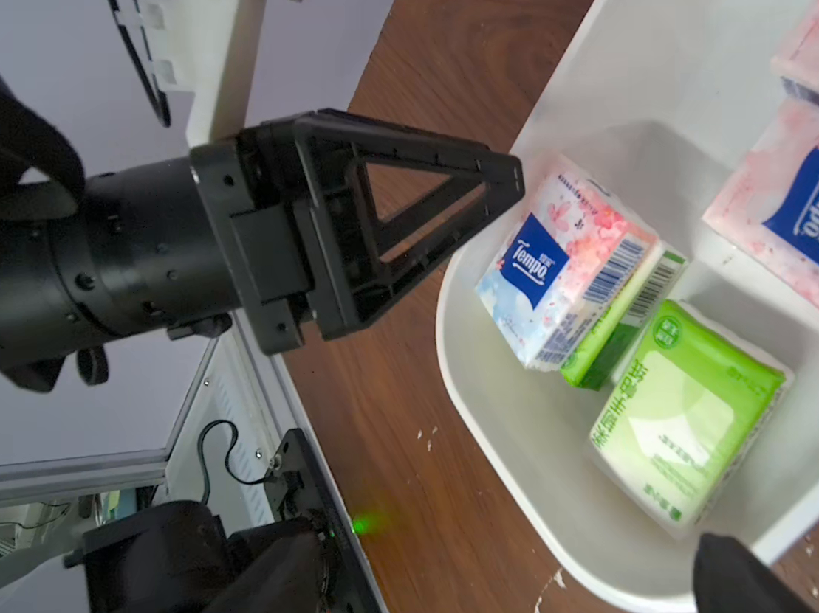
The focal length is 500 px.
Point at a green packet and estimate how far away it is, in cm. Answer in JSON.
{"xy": [701, 386], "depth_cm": 18.9}
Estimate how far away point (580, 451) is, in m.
0.22
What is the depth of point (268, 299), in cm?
16.4
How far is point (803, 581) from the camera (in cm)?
18.6
